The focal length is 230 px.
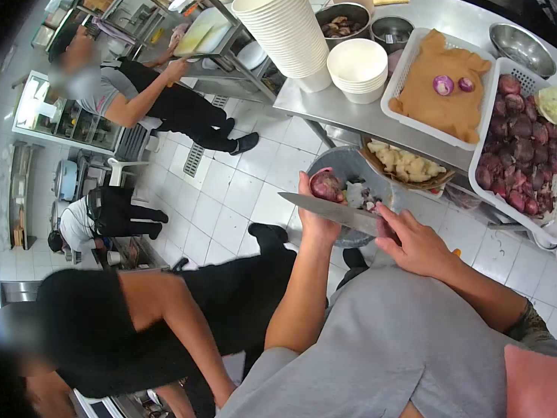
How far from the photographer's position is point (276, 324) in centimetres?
38.1

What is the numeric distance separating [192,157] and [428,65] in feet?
7.115

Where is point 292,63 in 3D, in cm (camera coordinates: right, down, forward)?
(1.7, -33.5, 46.0)

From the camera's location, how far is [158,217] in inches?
94.74

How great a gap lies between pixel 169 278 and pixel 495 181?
2.472ft

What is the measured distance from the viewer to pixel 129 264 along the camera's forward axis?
6.551 ft

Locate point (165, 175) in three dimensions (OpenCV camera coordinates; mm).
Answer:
(-1293, -361, 2389)

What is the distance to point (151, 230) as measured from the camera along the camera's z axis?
244.4cm

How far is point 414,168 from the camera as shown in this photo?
0.678m

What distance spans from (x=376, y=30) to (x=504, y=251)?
1.547 m

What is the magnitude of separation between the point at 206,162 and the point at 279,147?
78.6cm

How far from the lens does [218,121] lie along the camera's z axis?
5.902 ft

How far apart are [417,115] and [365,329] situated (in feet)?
1.554

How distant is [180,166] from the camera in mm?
2252

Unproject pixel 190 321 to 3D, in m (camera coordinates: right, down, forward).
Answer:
(-0.193, 0.227, 0.416)

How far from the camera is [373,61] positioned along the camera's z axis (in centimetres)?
43.1

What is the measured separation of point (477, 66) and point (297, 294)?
700 millimetres

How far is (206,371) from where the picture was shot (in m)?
0.407
